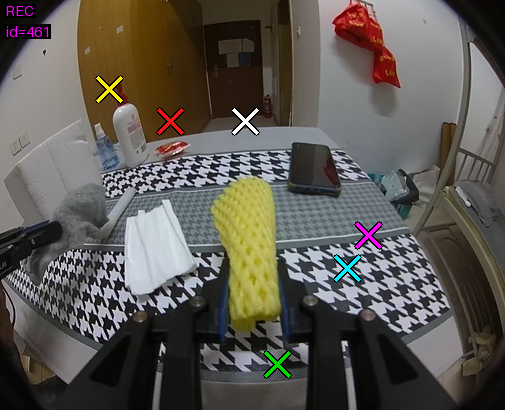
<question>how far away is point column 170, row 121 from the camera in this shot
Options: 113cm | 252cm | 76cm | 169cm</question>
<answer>169cm</answer>
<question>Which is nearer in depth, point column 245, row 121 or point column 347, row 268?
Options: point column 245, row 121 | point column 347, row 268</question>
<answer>point column 347, row 268</answer>
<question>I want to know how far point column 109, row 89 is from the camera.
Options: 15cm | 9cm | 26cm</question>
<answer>26cm</answer>
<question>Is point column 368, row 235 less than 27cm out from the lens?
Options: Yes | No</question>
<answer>Yes</answer>
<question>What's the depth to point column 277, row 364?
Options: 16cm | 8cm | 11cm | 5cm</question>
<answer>11cm</answer>
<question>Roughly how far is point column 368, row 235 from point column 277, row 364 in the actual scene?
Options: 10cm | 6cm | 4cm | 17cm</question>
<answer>17cm</answer>
